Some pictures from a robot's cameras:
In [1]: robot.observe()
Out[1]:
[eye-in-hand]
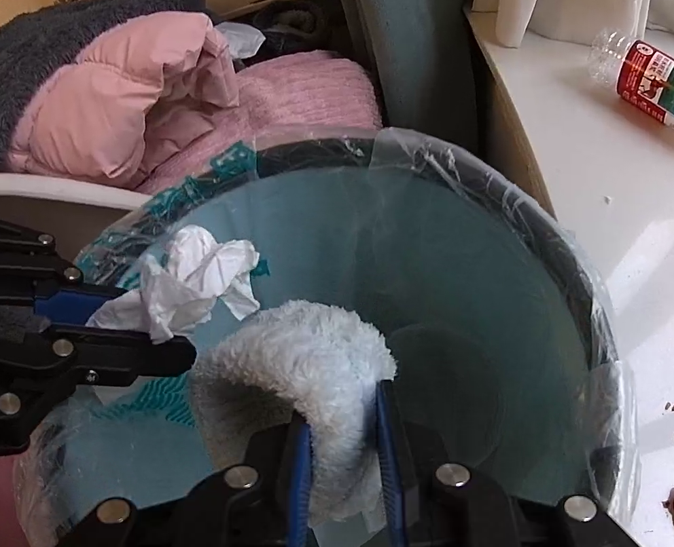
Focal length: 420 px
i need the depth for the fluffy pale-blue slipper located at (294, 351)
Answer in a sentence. I'd estimate 0.108 meters.
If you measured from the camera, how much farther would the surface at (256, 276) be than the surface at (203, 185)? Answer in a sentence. Depth difference is 0.053 meters.
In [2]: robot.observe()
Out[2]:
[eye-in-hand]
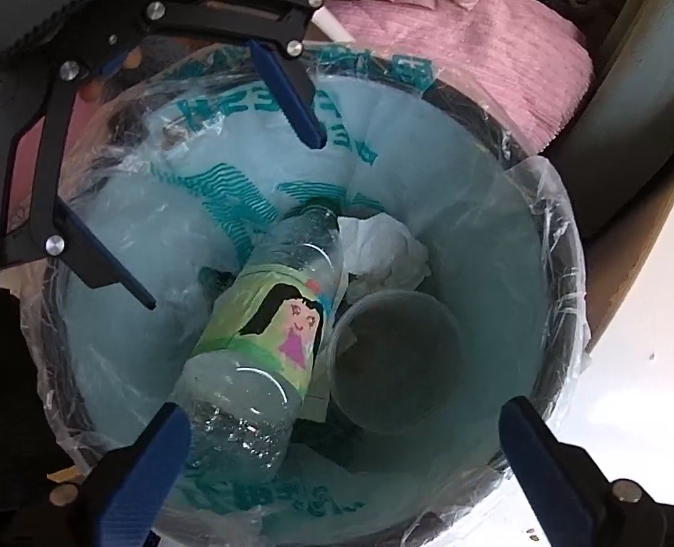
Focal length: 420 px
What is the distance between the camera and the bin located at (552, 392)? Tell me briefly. About 0.139 meters.
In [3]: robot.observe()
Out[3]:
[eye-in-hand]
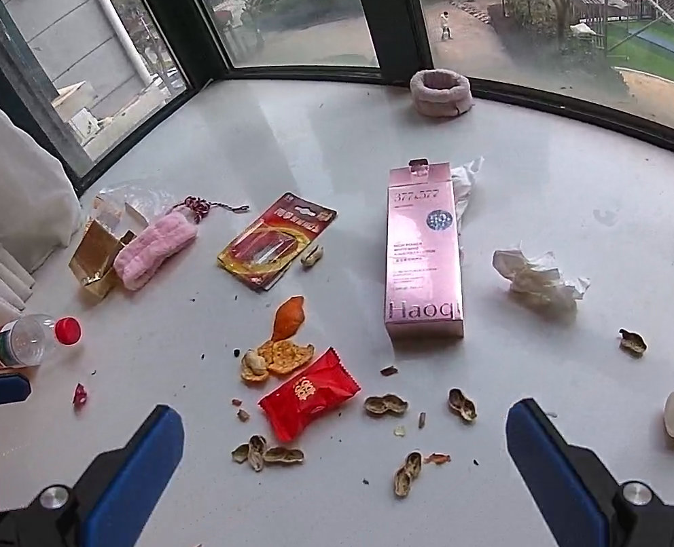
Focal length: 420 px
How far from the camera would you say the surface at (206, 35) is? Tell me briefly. 0.733 meters, roughly.
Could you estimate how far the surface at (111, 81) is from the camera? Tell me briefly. Close to 0.685 meters.
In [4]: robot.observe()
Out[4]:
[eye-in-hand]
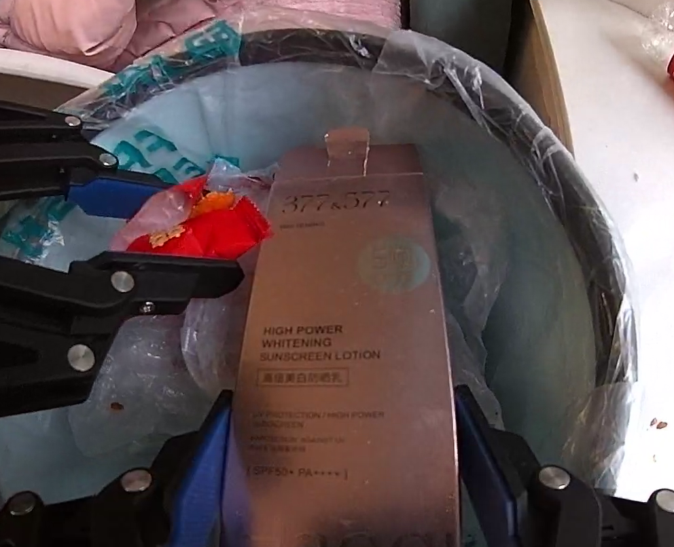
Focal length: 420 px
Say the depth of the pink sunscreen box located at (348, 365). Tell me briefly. Roughly 0.107 meters from the viewpoint.
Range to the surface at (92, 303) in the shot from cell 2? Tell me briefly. Estimated at 0.187 meters.
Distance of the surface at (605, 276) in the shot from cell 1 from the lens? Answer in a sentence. It's 0.227 meters away.
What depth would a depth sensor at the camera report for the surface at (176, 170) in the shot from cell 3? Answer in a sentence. It's 0.613 meters away.
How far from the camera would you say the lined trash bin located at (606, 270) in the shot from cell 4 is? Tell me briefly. Roughly 0.096 meters.
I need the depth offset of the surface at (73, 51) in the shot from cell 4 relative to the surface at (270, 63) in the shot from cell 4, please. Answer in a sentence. The surface at (73, 51) in the shot from cell 4 is 0.059 meters farther back.
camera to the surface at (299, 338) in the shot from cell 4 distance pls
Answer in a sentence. It's 0.114 meters away.
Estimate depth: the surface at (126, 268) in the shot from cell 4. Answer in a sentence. The depth is 0.111 meters.
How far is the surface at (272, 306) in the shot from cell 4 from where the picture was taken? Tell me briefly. About 0.122 meters.
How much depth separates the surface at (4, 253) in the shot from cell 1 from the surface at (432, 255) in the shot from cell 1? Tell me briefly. by 0.097 meters
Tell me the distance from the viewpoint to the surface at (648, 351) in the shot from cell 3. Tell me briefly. Estimated at 0.243 meters.
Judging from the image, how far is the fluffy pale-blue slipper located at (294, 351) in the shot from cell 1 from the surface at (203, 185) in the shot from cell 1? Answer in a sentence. My estimate is 0.126 meters.
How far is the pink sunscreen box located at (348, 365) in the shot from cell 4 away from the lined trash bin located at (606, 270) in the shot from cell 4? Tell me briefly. Somewhere around 0.076 meters.
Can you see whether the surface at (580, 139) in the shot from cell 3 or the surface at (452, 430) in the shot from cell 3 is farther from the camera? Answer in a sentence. The surface at (580, 139) in the shot from cell 3 sits farther back.
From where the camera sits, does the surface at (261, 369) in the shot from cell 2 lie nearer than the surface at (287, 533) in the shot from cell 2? no
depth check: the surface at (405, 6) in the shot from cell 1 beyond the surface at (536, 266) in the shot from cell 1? yes
